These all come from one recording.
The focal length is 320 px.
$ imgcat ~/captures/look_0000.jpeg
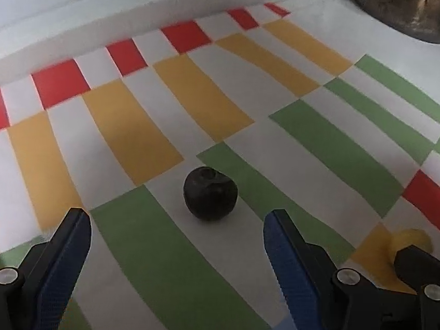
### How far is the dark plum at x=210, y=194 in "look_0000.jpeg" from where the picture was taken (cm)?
16.4 cm

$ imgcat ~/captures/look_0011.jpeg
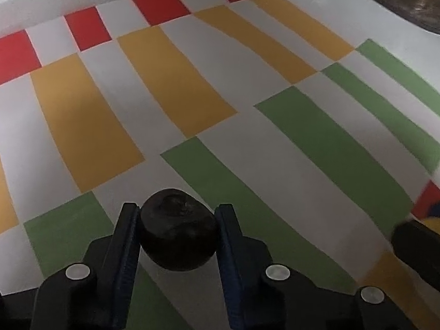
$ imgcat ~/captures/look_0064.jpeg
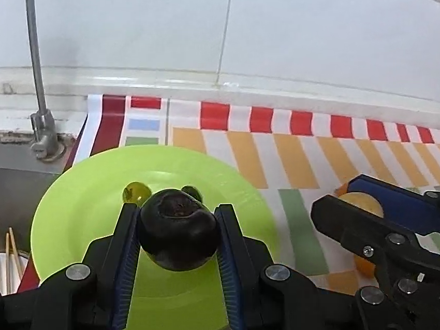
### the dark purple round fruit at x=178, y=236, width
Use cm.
2.6 cm

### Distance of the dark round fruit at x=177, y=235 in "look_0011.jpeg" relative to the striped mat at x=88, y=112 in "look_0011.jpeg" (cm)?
10.7 cm

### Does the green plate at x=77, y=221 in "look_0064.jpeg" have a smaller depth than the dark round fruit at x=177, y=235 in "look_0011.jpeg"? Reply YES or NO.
NO

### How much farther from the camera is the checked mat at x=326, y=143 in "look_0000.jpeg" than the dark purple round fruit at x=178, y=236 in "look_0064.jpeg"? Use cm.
11.6 cm

